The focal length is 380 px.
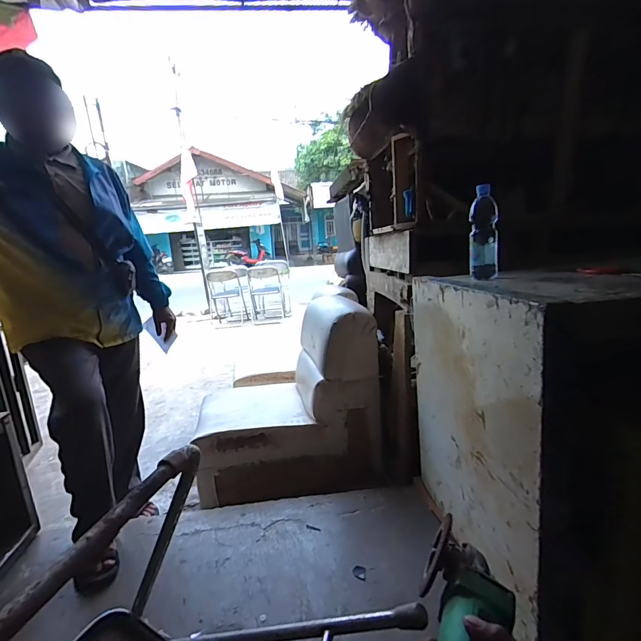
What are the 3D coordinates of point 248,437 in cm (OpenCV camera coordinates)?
(-26.4, 43.0, 141.1)

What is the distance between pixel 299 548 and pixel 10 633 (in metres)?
0.87

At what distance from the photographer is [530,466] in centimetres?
64.2

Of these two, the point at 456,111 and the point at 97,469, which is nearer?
the point at 97,469

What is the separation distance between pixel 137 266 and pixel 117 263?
16.8 centimetres

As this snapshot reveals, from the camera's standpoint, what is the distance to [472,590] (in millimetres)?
396

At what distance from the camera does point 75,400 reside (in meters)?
1.02

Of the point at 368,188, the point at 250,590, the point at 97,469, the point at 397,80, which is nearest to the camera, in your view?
the point at 250,590

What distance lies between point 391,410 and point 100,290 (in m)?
1.08

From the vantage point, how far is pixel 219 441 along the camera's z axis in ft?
4.56

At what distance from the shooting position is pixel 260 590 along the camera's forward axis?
3.088 feet

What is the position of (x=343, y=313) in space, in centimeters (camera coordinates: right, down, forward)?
(8.6, -2.6, 142.6)

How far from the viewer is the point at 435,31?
1.14 m

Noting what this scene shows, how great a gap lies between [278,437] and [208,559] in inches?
18.40

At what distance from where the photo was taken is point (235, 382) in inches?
79.23

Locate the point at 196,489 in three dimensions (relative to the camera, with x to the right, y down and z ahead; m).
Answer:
(-0.468, 0.639, 1.452)

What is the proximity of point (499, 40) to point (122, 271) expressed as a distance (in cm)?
131.5

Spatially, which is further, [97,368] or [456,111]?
[456,111]

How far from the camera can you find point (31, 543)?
110.4 centimetres

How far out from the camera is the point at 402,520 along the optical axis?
115.2 centimetres

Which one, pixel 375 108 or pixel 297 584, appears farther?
pixel 375 108

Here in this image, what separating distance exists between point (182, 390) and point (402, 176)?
2.10m

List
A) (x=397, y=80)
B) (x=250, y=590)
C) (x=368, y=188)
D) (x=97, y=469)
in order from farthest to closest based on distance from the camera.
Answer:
(x=368, y=188)
(x=397, y=80)
(x=97, y=469)
(x=250, y=590)
